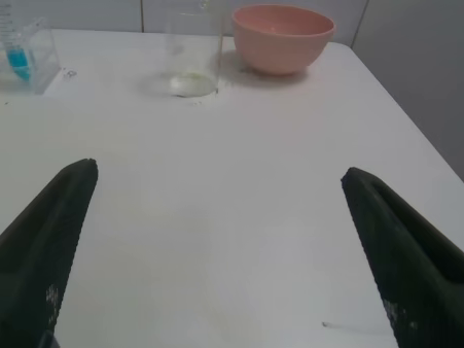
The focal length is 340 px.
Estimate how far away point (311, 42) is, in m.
0.44
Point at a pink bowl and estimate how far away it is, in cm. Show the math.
Pixel: (290, 49)
Endpoints: (235, 40), (329, 40)
Apparent span = 329 - 235 = 94 px
True span ~ 12.8 cm
Distance from the camera = focal length * true span / apparent span = 340 * 12.8 / 94 = 46.3 cm
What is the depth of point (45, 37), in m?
0.49
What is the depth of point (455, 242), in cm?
27.7
